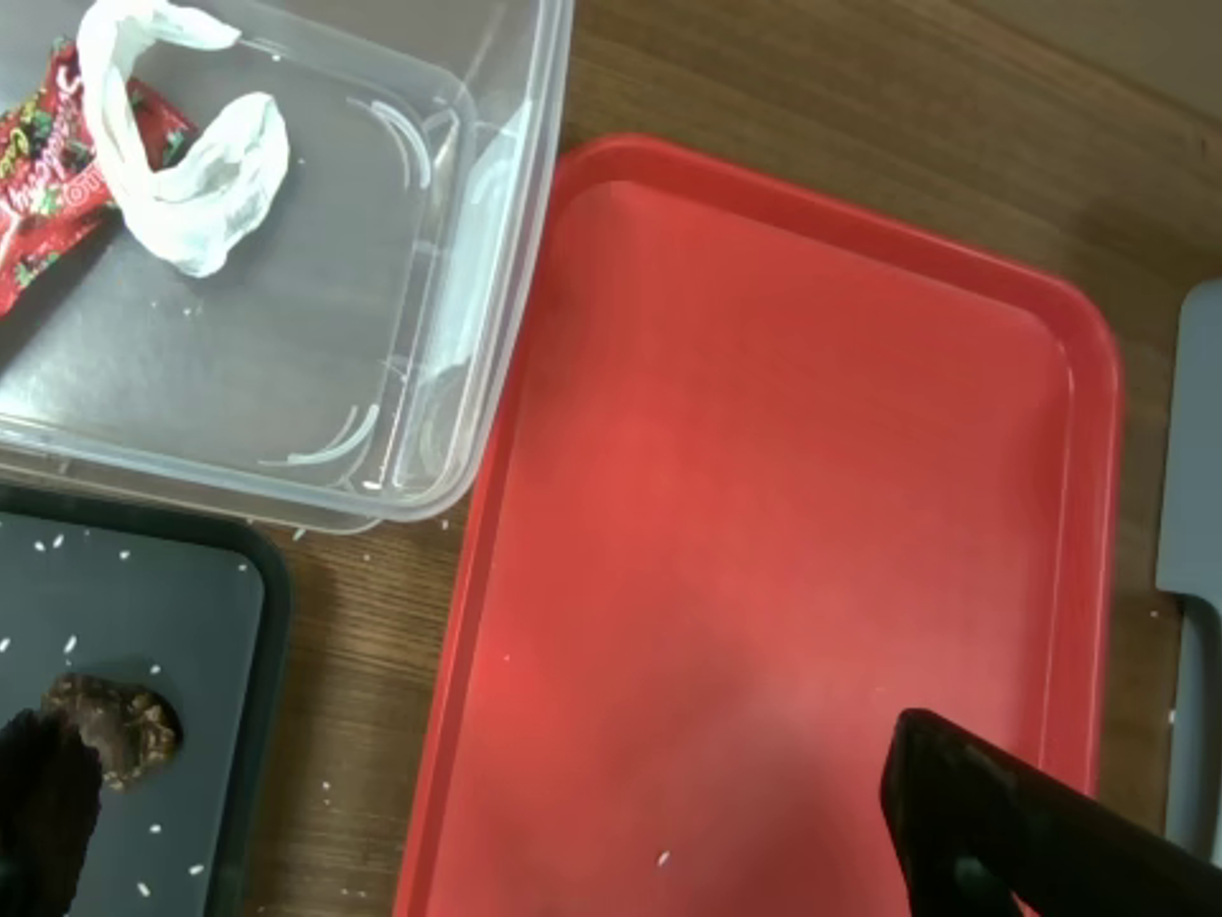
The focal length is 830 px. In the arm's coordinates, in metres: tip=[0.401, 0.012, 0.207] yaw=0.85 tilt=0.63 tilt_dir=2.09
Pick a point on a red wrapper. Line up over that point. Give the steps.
Red wrapper: at (16, 194)
Where the gripper would land: (347, 630)
Error right in the image ≈ -0.117 m
Error up in the image ≈ 0.144 m
Image right, in the arm's axes = (cos(yaw), sin(yaw)) = (cos(0.85), sin(0.85)) = (0.660, 0.751)
Image up, in the arm's axes = (-sin(yaw), cos(yaw)) = (-0.751, 0.660)
Move = error right * image right + error up * image up = -0.117 * (0.660, 0.751) + 0.144 * (-0.751, 0.660) = (-0.185, 0.007) m
Target = tip + move = (0.401, 0.012) + (-0.185, 0.007) = (0.216, 0.019) m
Distance to move = sqrt((-0.185)^2 + 0.007^2) = 0.185 m
Lined up before the move (within 0.02 m)? 0.185 >= 0.02, so no
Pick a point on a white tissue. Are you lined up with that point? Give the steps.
White tissue: at (197, 205)
Where the gripper would land: (347, 630)
Error right in the image ≈ -0.058 m
Error up in the image ≈ 0.143 m
Image right, in the arm's axes = (cos(yaw), sin(yaw)) = (cos(0.85), sin(0.85)) = (0.660, 0.751)
Image up, in the arm's axes = (-sin(yaw), cos(yaw)) = (-0.751, 0.660)
Move = error right * image right + error up * image up = -0.058 * (0.660, 0.751) + 0.143 * (-0.751, 0.660) = (-0.146, 0.051) m
Target = tip + move = (0.401, 0.012) + (-0.146, 0.051) = (0.255, 0.063) m
Distance to move = sqrt((-0.146)^2 + 0.051^2) = 0.155 m
Lined up (within 0.02 m)? 0.155 >= 0.02, so no
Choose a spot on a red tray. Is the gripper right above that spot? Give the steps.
Red tray: at (790, 536)
Where the gripper would land: (347, 630)
Error right in the image ≈ 0.185 m
Error up in the image ≈ 0.038 m
Image right, in the arm's axes = (cos(yaw), sin(yaw)) = (cos(0.85), sin(0.85)) = (0.660, 0.751)
Image up, in the arm's axes = (-sin(yaw), cos(yaw)) = (-0.751, 0.660)
Move = error right * image right + error up * image up = 0.185 * (0.660, 0.751) + 0.038 * (-0.751, 0.660) = (0.094, 0.164) m
Target = tip + move = (0.401, 0.012) + (0.094, 0.164) = (0.495, 0.176) m
Distance to move = sqrt(0.094^2 + 0.164^2) = 0.189 m
Lined up (within 0.02 m)? 0.189 >= 0.02, so no
